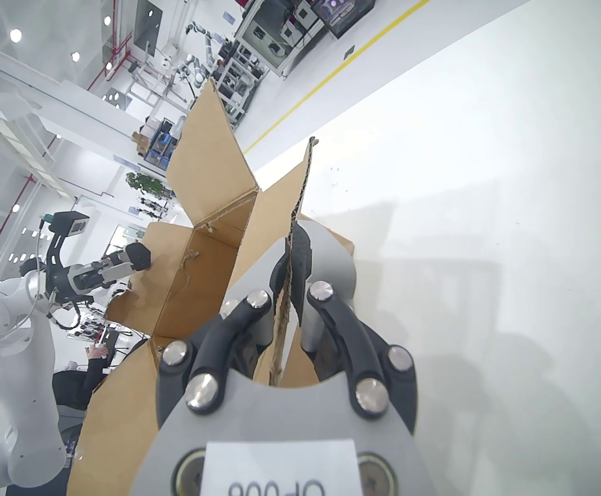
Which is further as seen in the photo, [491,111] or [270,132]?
[270,132]

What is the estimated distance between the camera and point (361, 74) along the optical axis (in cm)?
165.3

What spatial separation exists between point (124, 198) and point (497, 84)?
7497mm

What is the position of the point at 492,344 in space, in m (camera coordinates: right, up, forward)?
(0.157, -0.082, 0.163)

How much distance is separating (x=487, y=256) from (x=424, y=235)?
63 millimetres

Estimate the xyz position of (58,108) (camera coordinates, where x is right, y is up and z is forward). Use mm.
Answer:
(-4608, 2622, 4110)

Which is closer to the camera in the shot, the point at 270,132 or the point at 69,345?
the point at 270,132

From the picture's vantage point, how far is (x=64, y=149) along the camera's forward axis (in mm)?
5299

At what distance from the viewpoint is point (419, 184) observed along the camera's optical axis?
26.7cm

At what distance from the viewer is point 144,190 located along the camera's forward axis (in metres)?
5.69

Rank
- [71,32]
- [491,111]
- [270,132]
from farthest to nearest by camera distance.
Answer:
[71,32] > [270,132] > [491,111]

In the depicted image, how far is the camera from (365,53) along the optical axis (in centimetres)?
171.4

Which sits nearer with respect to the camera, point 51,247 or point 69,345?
point 51,247

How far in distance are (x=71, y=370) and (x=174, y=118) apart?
18.368ft

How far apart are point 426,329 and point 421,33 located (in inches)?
73.16

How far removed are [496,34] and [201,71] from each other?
5.53m

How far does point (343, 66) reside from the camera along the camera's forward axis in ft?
6.34

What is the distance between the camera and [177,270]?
1.405ft

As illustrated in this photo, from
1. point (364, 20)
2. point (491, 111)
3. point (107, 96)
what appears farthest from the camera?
point (107, 96)

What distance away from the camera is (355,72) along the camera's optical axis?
174.4 centimetres

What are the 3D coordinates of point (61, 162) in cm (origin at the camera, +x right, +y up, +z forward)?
(-576.8, 195.0, 536.0)

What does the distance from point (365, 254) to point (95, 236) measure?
24.840 ft

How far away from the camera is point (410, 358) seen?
6.8cm
